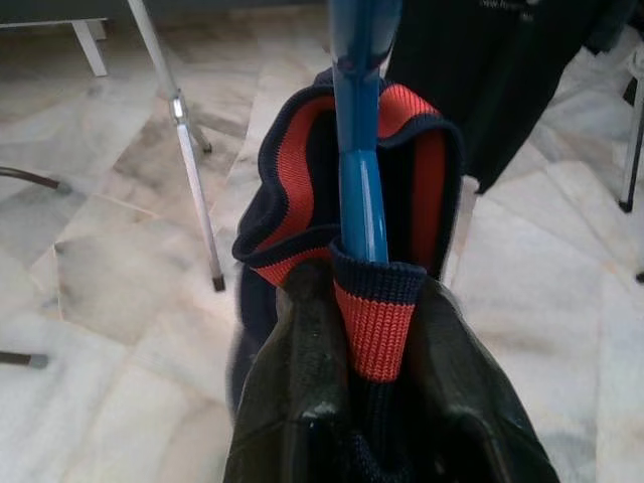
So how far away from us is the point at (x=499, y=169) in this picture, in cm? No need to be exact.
91 centimeters.
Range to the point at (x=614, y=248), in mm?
1056 millimeters.
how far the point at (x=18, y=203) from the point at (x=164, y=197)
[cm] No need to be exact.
34 centimeters.
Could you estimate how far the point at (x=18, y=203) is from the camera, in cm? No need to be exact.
98 centimeters.
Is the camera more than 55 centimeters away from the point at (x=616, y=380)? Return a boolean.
True
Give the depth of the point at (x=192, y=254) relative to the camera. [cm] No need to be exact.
93 centimeters.
